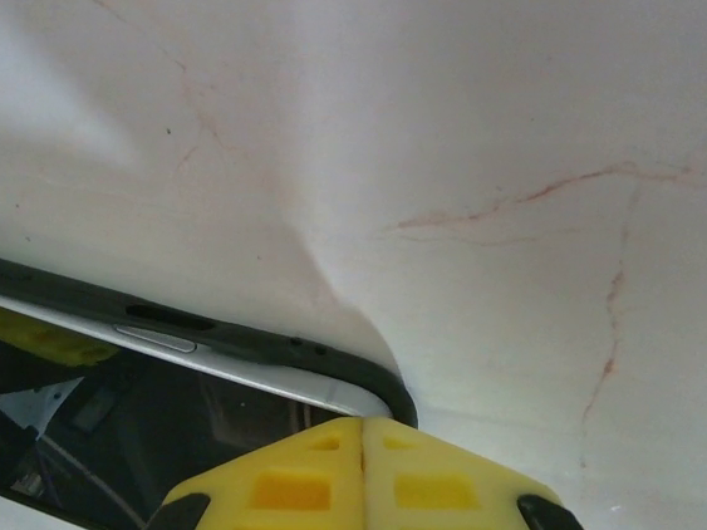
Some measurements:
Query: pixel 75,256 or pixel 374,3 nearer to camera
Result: pixel 374,3
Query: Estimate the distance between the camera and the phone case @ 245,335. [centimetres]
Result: 9.7
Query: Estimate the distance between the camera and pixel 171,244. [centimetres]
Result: 9.4
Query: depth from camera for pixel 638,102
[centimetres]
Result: 6.5
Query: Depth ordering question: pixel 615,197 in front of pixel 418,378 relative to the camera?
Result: Yes.
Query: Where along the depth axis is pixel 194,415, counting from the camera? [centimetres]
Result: 10.9
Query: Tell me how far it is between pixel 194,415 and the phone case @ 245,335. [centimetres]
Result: 2.7
